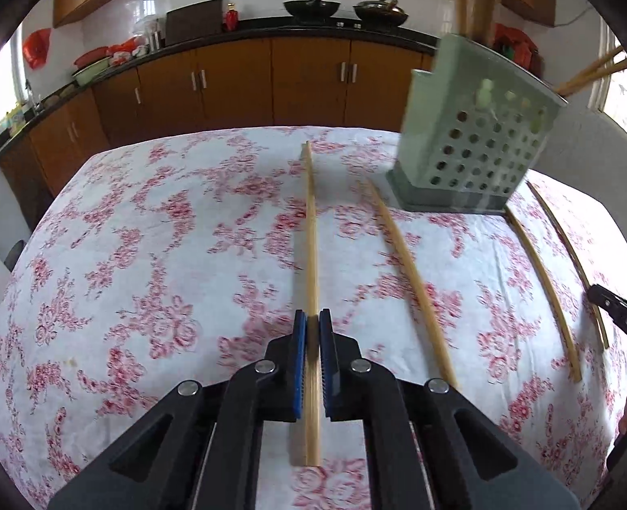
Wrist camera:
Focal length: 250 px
The long pale bamboo chopstick near (311, 234) has a depth from the camera of 16 centimetres.
The distance from the camera to point (304, 268) is 15 centimetres.
Between point (443, 225) and the floral-clothed counter near (131, 255), the greater distance from the camera belongs to point (443, 225).
Out of point (134, 118) and point (299, 224), the one further from the camera is point (134, 118).
Out of point (146, 236) and point (271, 321), the one further from the camera is point (146, 236).
The Euclidean distance from the floral-clothed counter near (131, 255) to point (271, 321) measures 12 centimetres.
Along the camera's viewing axis, point (191, 290) is 14 centimetres out.
Taking depth into account, point (299, 224) and point (146, 236) are 12 centimetres apart.
